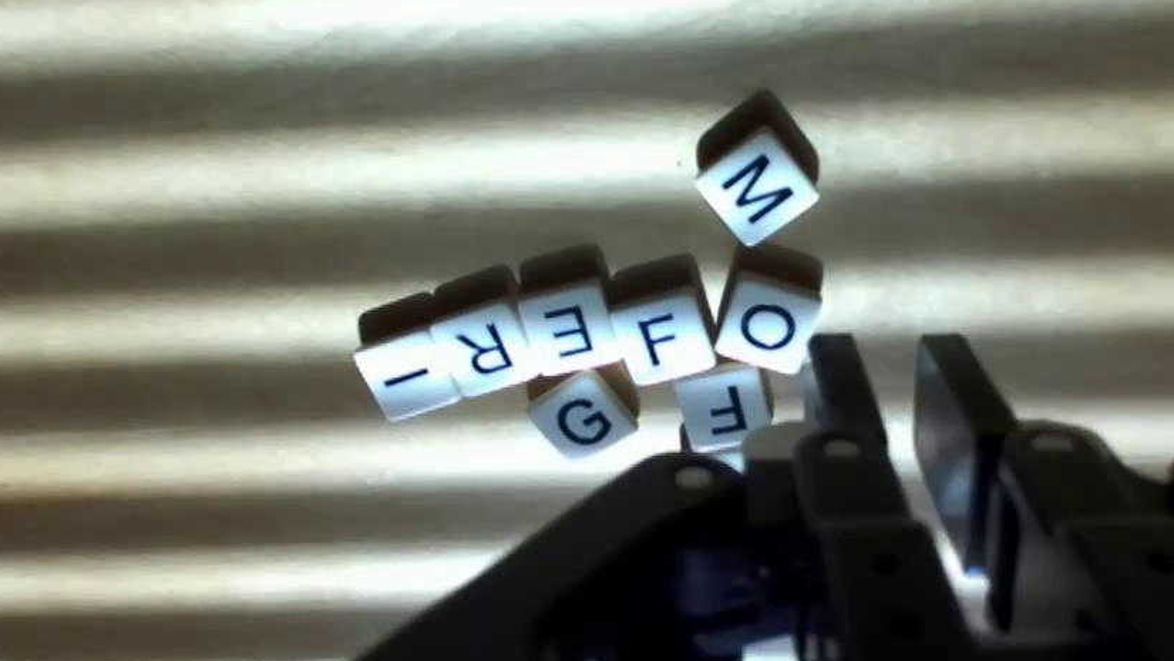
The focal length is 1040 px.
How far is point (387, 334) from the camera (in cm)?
22.6
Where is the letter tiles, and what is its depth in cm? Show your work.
Pixel: (660, 338)
Opposite edges: (645, 262), (679, 378)
Apparent size = sqrt((679 - 645)^2 + (378 - 262)^2) = 121 px
Actual size: about 2.6 cm
Depth = focal length * actual size / apparent size = 1040 * 2.6 / 121 = 22.3 cm
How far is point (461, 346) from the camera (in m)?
0.22
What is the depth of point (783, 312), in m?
0.22
